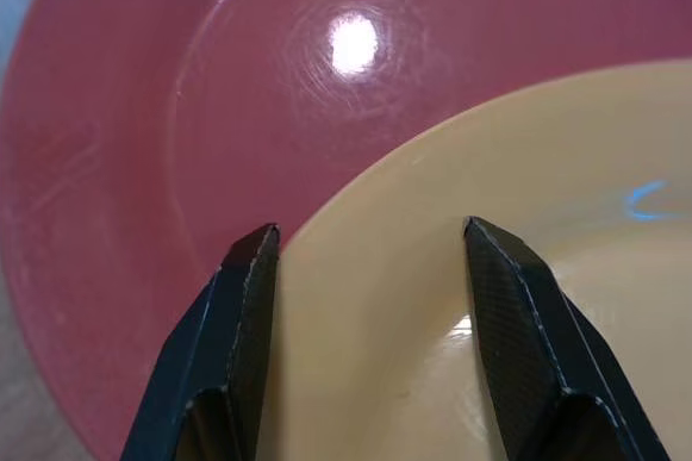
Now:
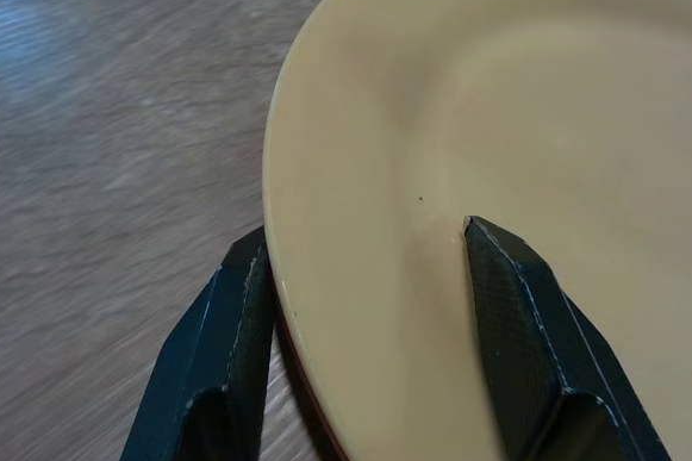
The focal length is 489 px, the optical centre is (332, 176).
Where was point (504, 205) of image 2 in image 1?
hidden
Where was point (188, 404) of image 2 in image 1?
on the gripper
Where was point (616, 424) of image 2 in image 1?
on the gripper
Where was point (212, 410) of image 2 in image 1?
on the gripper
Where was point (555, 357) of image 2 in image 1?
on the gripper
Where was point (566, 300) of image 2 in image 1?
on the gripper
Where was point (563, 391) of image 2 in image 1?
on the gripper
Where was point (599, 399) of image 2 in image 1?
on the gripper
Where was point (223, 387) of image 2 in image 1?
on the gripper
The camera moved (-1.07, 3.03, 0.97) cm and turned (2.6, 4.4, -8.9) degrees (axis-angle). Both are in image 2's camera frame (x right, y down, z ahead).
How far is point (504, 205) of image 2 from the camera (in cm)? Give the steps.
In image 1: hidden, so can't triangulate
Estimated depth ≈ 11.9 cm
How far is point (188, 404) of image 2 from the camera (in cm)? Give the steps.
In image 1: it moves with the camera, so can't triangulate
Estimated depth ≈ 6.5 cm
